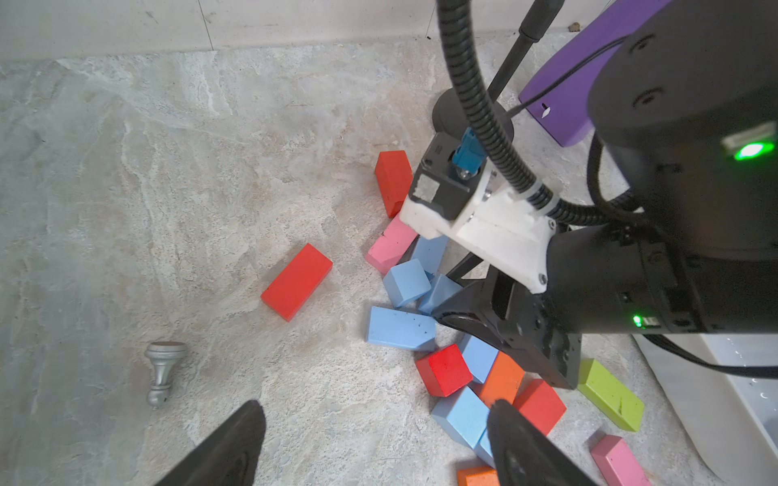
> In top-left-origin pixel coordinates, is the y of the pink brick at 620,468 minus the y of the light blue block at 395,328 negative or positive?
Positive
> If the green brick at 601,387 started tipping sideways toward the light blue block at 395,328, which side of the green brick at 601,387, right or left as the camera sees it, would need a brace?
Left
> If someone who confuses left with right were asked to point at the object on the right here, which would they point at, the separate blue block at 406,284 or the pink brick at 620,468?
The separate blue block
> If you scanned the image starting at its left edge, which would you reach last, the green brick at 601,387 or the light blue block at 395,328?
The green brick
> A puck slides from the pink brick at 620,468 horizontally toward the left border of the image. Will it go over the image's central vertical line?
Yes
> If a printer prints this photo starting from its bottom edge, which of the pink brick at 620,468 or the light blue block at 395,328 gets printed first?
The pink brick
